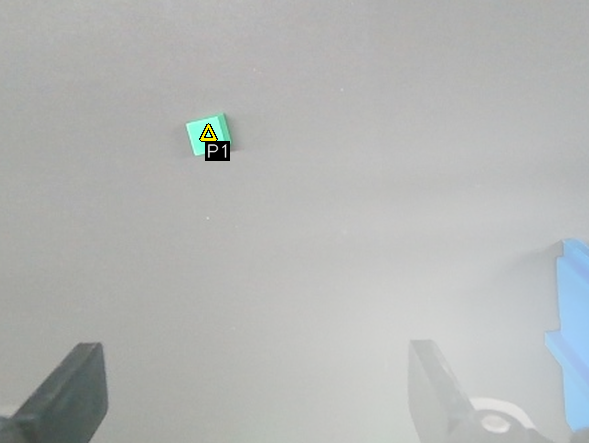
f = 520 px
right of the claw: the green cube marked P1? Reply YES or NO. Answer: NO.
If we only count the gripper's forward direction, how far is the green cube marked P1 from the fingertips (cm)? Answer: 39.3 cm.
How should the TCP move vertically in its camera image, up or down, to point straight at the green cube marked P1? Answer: Up.
